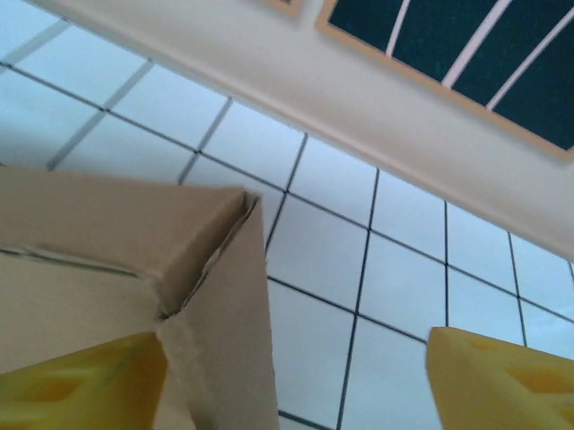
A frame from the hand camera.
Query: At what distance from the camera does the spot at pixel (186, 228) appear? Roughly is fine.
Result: I'd say 0.07 meters.
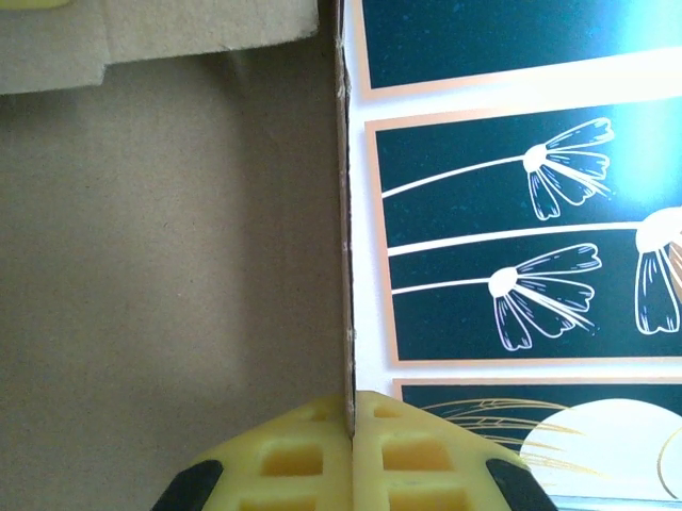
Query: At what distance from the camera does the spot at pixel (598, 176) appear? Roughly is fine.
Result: I'd say 0.44 meters.
